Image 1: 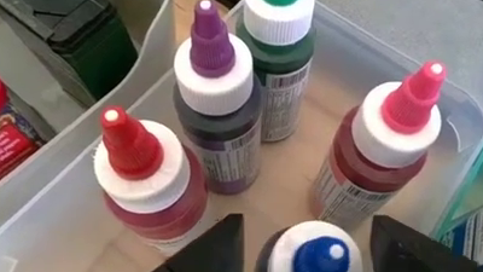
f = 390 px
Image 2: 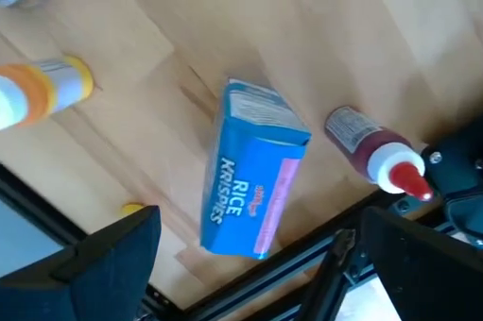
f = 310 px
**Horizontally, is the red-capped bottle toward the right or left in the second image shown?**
right

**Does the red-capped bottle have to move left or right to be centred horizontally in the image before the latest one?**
left

